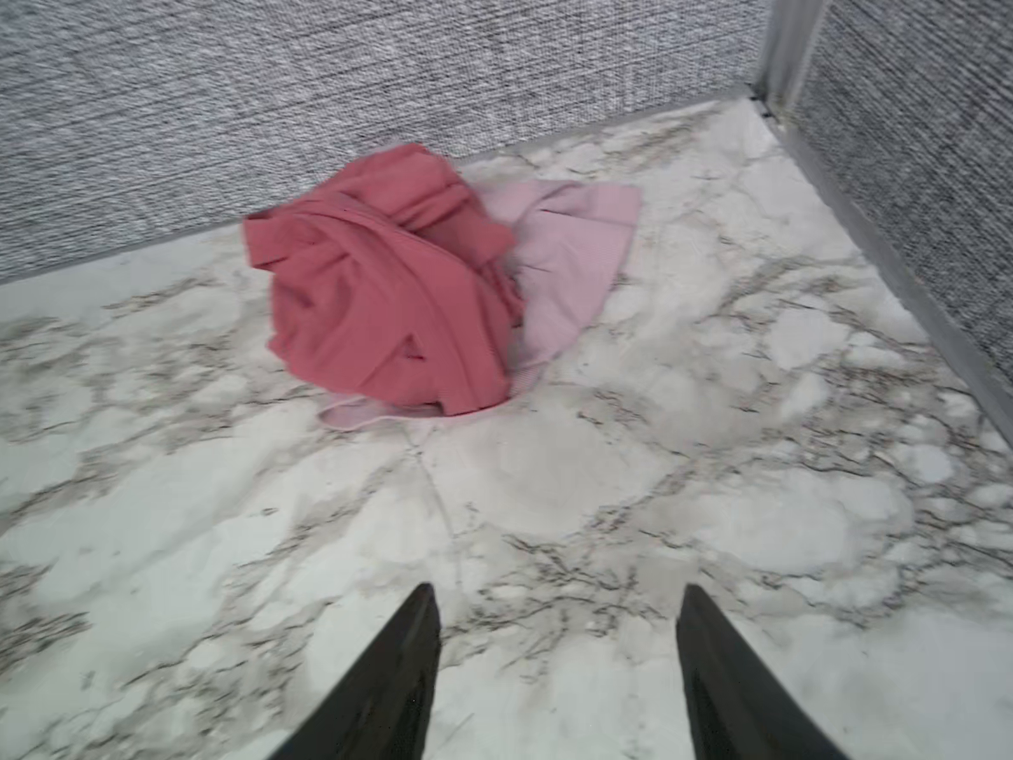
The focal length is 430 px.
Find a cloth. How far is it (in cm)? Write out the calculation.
Pixel: (398, 306)
Edges: (273, 316), (502, 263)
Apparent size = √((502 - 273)² + (316 - 263)²) = 235 px
Real size ≈ 13.7 cm
Depth = focal length × real size / apparent size = 430 × 13.7 / 235 = 25.1 cm
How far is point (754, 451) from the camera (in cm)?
25.9
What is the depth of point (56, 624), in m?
0.257
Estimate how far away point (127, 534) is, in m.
0.279
